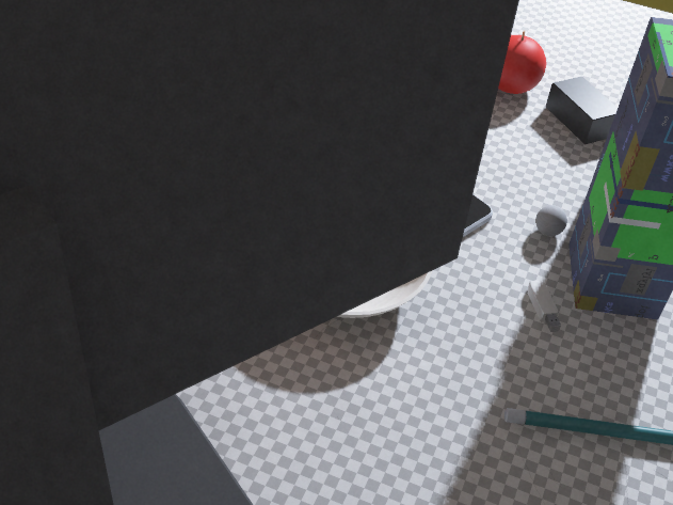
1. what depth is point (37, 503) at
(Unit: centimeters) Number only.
41.8
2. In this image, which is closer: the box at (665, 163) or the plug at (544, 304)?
box
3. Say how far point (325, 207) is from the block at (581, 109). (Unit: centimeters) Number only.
47.1
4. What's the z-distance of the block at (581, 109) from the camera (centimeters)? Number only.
84.0
